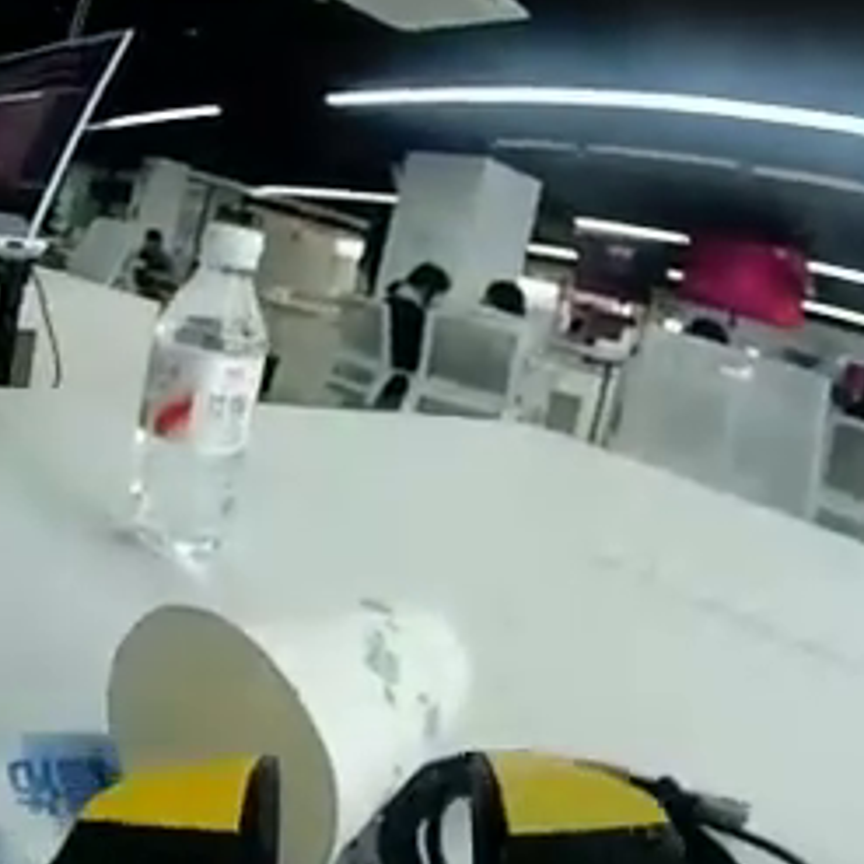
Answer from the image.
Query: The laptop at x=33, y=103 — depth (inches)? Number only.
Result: 29.2
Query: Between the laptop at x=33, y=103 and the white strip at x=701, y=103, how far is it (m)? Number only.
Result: 4.176
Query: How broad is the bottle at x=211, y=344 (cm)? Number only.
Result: 5.5
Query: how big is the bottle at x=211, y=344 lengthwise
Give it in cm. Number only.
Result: 17.7
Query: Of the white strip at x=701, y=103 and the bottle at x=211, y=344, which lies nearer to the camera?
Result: bottle
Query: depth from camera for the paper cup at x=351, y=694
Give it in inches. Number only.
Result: 6.3
